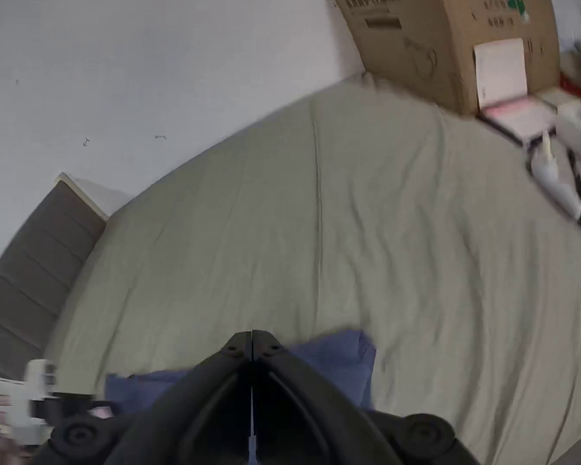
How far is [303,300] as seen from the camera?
0.34 meters

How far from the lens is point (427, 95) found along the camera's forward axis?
56.6cm

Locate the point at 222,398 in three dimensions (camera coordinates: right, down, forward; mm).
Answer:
(-19, 51, 62)

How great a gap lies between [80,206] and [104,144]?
1.210 ft

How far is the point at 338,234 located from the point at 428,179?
194 mm

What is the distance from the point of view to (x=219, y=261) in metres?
0.47

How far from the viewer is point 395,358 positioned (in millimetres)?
247

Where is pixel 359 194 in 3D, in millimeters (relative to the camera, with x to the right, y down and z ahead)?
(126, -68, 438)

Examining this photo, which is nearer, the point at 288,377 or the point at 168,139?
the point at 288,377

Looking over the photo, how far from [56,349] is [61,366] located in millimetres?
123

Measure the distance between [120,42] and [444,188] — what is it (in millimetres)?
1147

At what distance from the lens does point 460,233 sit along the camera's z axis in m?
0.31

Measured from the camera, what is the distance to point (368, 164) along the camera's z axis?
0.48 meters

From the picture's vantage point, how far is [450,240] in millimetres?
310

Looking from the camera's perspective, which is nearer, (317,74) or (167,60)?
(167,60)

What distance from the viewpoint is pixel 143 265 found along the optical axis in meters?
0.58

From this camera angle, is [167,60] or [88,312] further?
[167,60]

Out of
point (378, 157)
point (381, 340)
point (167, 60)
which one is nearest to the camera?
point (381, 340)

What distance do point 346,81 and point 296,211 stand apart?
2.385 feet

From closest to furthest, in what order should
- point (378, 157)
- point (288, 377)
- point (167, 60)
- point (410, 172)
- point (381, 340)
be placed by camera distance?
point (288, 377)
point (381, 340)
point (410, 172)
point (378, 157)
point (167, 60)

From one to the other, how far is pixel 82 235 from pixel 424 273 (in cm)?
132.8

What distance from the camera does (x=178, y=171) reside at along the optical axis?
3.249ft

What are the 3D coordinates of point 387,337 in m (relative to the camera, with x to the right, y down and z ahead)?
(0.120, 0.122, 0.267)
